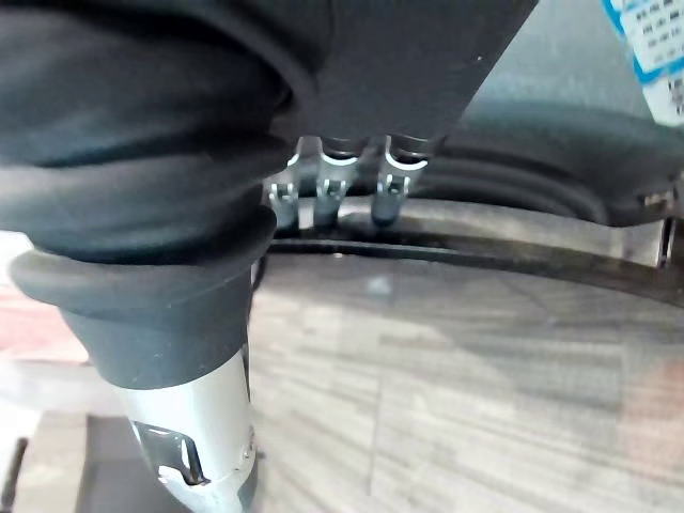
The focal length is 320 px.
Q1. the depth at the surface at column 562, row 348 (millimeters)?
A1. 146

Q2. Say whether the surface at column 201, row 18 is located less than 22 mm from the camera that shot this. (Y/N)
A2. N.

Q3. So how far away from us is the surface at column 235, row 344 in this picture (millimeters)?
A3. 76

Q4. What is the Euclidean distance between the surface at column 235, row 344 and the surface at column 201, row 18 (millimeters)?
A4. 62

